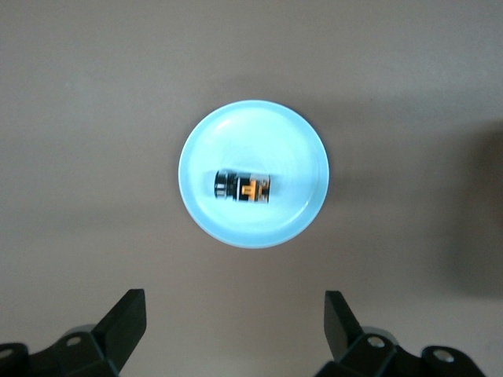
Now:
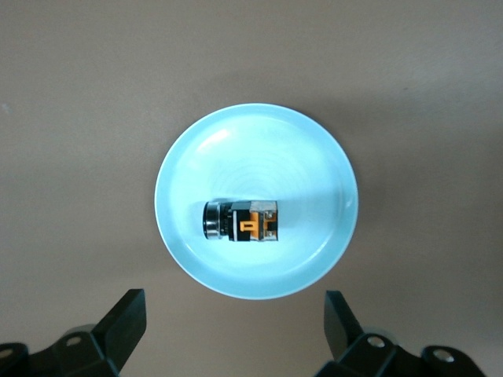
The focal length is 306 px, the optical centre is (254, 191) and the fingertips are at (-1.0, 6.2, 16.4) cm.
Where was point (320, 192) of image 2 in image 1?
[302, 171]
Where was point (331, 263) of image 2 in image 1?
[305, 224]
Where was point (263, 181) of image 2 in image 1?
[261, 158]
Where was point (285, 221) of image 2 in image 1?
[275, 189]
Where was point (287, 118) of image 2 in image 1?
[283, 114]
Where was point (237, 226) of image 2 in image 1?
[239, 189]
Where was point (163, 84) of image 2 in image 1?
[192, 78]
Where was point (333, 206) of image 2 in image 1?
[311, 181]
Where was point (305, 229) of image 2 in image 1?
[289, 197]
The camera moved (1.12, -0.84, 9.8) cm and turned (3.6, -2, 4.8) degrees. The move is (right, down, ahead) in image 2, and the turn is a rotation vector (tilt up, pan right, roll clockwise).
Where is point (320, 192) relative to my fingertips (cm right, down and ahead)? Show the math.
In image 1: (302, 171)
Lens distortion: small
With the camera's turn undone = (302, 171) rotated by (-3.6, 2, -4.8) degrees = (312, 186)
Parallax in x = 312 − 320 = -8 px, too small to triangulate
Estimated depth ≈ 28.5 cm
Right of the camera = (x − centre x) × depth / focal length = (320 − 254) × 28.5 / 306 = 6.1 cm
Down from the camera = (y − centre y) × depth / focal length = (192 − 191) × 28.5 / 306 = 0.1 cm
From the fingertips = (right, down, depth) − fingertips = (6.1, 0.1, 28.5) − (-1.0, 6.2, 16.4) = (7.1, -6.1, 12.1) cm
Between the fingers? no
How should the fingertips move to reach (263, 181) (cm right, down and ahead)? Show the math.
In image 1: (261, 158)
Lens distortion: small
With the camera's turn undone = (261, 158) rotated by (-3.6, 2, -4.8) degrees = (270, 176)
Parallax in x = 270 − 263 = 7 px, too small to triangulate
Estimated depth ≈ 28.6 cm
Right of the camera = (x − centre x) × depth / focal length = (263 − 254) × 28.6 / 306 = 0.8 cm
Down from the camera = (y − centre y) × depth / focal length = (181 − 191) × 28.6 / 306 = -0.9 cm
From the fingertips = (right, down, depth) − fingertips = (0.8, -0.9, 28.6) − (-1.0, 6.2, 16.4) = (1.8, -7.1, 12.2) cm
Between the fingers? no
